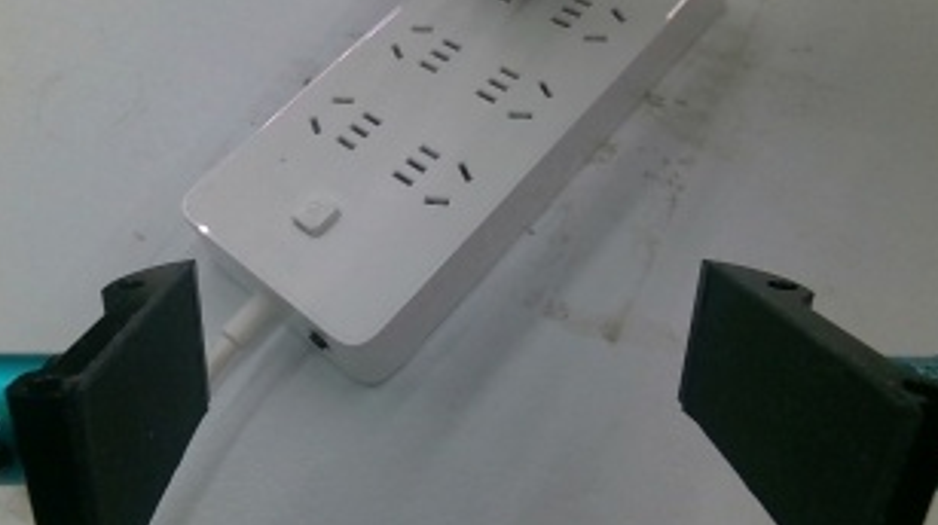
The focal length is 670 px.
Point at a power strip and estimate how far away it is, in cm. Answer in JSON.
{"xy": [359, 212], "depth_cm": 20.5}
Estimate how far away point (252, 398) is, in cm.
21.3
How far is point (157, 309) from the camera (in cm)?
8.8
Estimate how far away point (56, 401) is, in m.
0.069
